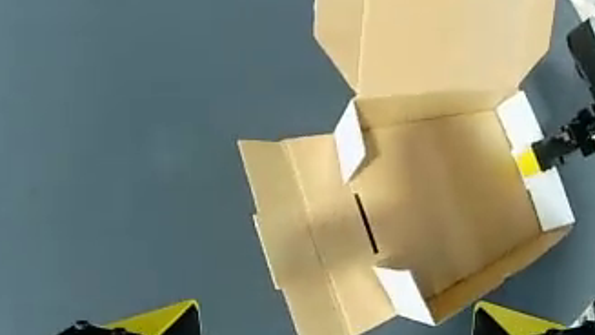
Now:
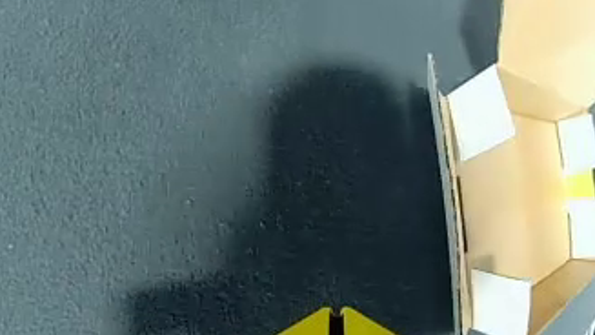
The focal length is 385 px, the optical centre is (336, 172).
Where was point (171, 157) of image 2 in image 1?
[129, 228]
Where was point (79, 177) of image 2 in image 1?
[81, 248]
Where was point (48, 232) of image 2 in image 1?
[70, 280]
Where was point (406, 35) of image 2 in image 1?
[291, 95]
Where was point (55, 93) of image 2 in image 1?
[60, 207]
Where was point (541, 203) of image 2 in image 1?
[481, 189]
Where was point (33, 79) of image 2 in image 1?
[47, 201]
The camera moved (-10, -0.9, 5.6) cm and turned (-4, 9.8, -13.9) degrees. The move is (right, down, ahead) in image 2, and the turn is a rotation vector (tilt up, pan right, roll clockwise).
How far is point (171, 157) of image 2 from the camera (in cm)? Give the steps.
In image 1: (129, 228)
Lens distortion: too large to triangulate
Depth by eye ~ 12.0 cm
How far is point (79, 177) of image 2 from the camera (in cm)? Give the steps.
In image 1: (81, 248)
Lens distortion: too large to triangulate
Depth by eye ~ 10.0 cm
